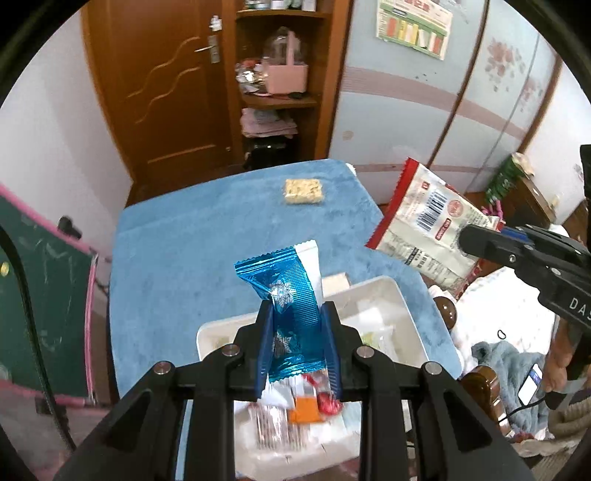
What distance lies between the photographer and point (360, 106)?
0.804 m

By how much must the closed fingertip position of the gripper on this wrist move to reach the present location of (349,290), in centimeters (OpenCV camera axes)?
(8.4, 2.4, 20.2)

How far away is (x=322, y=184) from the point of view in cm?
56.6

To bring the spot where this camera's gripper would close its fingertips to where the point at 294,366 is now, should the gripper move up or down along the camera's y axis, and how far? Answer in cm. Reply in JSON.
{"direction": "down", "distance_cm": 2.9}

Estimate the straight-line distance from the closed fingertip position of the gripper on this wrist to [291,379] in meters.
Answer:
0.224

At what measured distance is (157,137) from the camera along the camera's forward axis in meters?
1.215

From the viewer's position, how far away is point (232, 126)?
1331 millimetres

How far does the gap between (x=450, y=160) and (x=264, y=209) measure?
4.771 feet

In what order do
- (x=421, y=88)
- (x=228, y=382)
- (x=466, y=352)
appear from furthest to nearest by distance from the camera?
(x=421, y=88), (x=466, y=352), (x=228, y=382)

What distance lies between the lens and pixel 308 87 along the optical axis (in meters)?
0.813

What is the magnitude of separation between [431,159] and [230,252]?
1.383m

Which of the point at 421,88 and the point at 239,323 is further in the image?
the point at 421,88

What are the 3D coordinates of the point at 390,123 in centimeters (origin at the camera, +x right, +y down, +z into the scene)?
(47.0, -62.0, 90.7)

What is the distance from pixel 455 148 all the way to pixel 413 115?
20.73 inches

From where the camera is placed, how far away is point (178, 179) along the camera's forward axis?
4.956 feet

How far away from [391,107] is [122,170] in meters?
1.732

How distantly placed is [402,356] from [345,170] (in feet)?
1.628

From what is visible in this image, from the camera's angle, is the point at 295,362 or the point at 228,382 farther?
the point at 295,362

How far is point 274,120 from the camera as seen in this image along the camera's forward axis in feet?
3.600

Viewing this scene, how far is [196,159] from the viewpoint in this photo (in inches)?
57.76

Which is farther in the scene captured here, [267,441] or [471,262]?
[267,441]

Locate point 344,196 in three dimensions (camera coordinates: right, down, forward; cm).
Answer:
(12.6, -13.6, 54.8)

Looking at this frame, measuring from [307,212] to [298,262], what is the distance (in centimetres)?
39.8

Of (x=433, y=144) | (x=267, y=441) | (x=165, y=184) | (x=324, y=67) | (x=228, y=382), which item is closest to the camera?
(x=228, y=382)

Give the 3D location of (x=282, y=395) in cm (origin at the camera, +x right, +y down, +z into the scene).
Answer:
(-1.4, 19.1, 25.8)

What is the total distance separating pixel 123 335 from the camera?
33.4cm

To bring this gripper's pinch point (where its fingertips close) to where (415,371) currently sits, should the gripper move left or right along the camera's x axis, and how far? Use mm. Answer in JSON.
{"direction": "right", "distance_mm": 46}
